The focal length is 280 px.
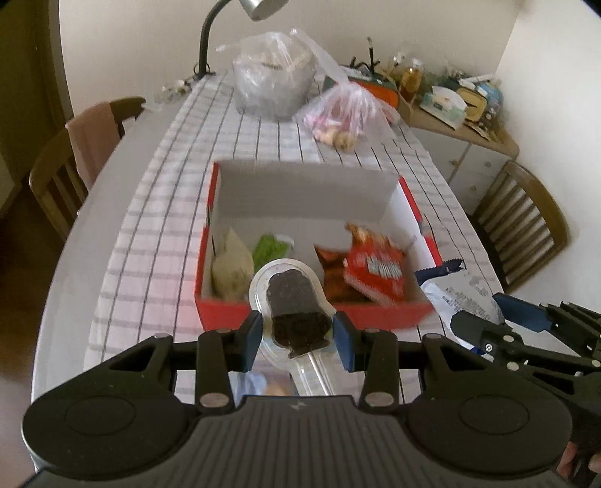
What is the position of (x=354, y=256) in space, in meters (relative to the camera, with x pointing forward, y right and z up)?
(0.332, 0.068, -0.007)

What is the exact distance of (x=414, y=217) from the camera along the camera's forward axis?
35.7 cm

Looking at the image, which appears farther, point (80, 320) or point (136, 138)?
point (136, 138)

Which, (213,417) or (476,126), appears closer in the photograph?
(213,417)

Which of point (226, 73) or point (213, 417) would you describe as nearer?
point (213, 417)

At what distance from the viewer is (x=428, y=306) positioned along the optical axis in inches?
10.91

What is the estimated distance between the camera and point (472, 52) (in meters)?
0.792

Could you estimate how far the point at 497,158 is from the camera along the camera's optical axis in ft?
2.849

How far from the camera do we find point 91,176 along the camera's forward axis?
2.073ft

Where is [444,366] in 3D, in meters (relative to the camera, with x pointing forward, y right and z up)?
(0.069, 0.043, -0.034)

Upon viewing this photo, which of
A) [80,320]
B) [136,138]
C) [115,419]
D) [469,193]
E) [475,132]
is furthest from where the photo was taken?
[469,193]

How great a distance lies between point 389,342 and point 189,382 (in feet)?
0.879

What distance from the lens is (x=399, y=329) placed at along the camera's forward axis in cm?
35.8

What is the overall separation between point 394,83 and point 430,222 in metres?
0.599

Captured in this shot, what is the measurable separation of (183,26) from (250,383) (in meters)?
1.034

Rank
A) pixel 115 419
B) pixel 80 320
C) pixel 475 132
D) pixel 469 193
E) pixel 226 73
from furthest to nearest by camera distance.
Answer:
pixel 469 193 → pixel 475 132 → pixel 226 73 → pixel 80 320 → pixel 115 419

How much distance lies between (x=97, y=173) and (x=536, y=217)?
4.930 ft

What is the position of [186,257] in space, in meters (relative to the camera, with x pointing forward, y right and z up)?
(0.375, -0.157, -0.010)

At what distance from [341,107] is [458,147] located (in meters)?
0.560

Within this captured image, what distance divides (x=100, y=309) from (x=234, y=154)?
1.257ft

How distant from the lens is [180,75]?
0.810m

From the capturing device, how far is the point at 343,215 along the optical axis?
17.91 inches

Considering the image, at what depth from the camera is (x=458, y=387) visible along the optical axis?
57mm
